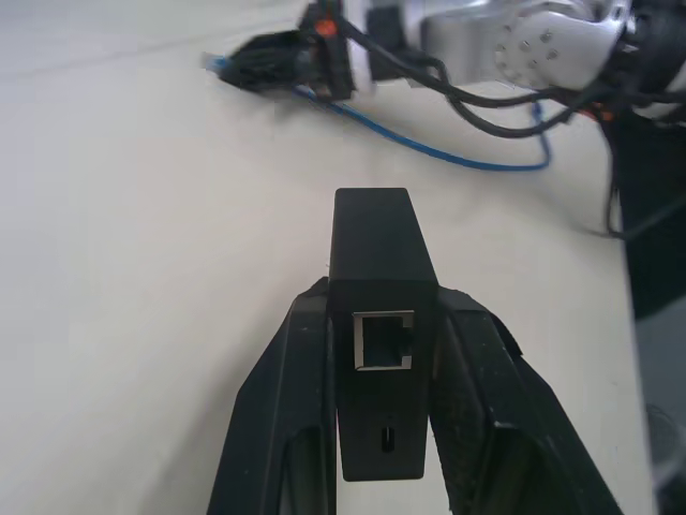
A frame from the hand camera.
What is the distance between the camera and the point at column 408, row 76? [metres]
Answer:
0.278m
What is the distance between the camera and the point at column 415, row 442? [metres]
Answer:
0.088m
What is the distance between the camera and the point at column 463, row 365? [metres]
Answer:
0.066m
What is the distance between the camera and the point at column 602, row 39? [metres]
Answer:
0.240m
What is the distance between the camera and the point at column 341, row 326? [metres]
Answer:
0.079m
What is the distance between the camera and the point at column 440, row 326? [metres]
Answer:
0.078m
